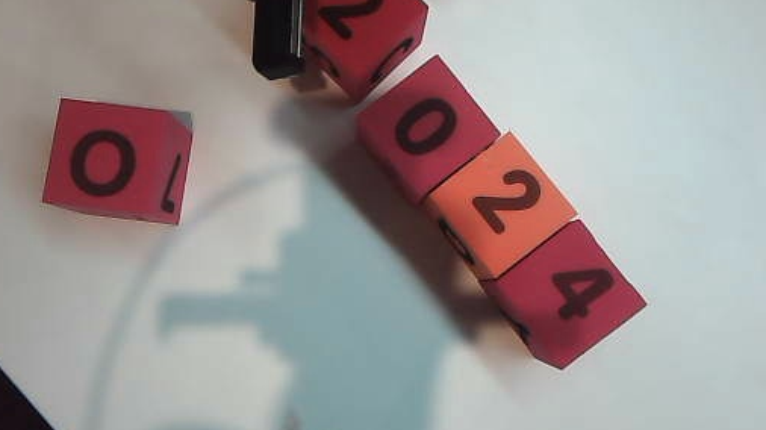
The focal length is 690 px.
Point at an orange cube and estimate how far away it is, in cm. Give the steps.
Pixel: (498, 206)
Edge pixels: (453, 243), (544, 172)
Span in the image = sqrt((544 - 453)**2 + (243 - 172)**2) = 115 px
Physical span ~ 5.4 cm
Distance from the camera = focal length * physical span / span in the image = 690 * 5.4 / 115 = 32.4 cm
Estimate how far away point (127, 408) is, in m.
0.357
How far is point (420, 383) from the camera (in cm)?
36.2
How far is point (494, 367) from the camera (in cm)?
36.4
